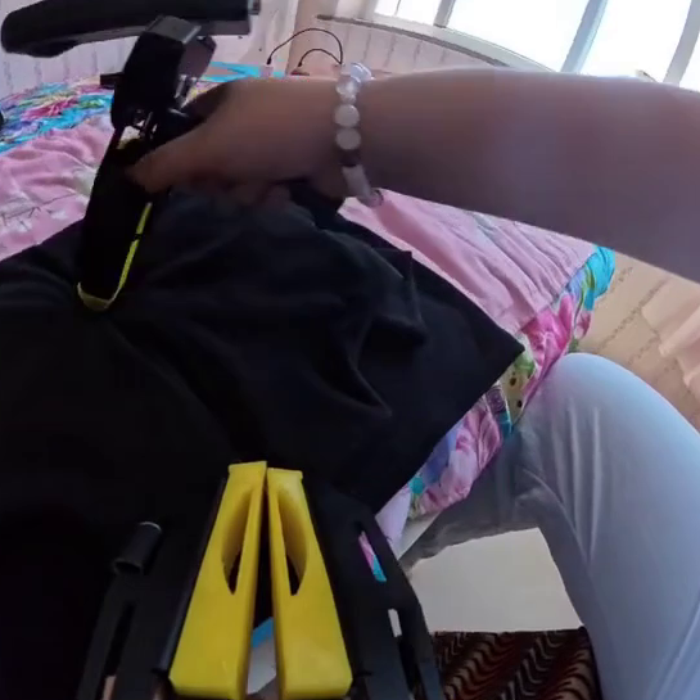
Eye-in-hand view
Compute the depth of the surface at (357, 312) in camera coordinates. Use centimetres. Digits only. 26.7
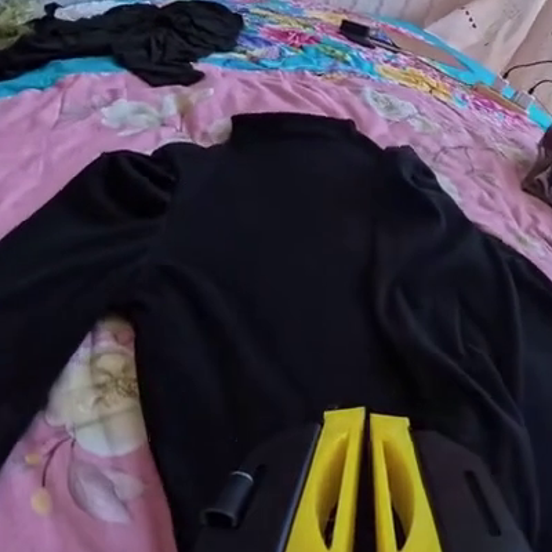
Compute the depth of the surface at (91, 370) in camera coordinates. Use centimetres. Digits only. 25.2
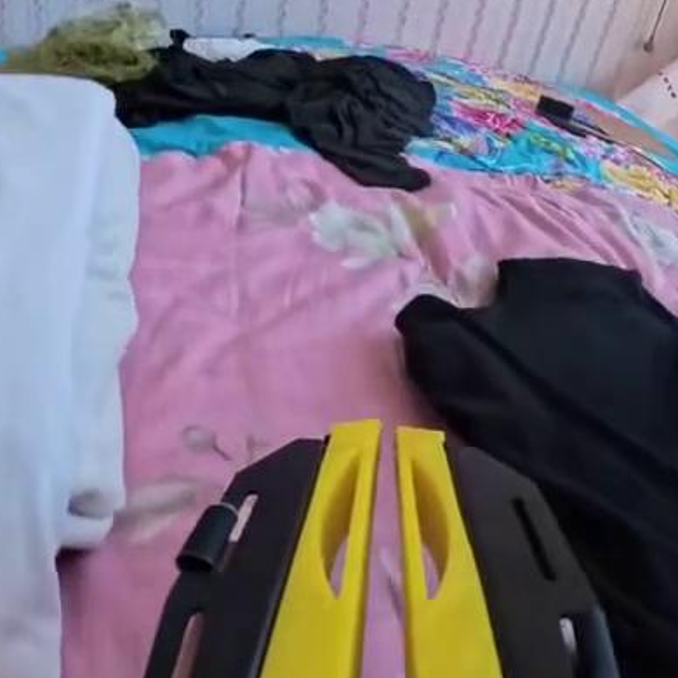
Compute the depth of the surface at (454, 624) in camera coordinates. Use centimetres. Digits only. 6.5
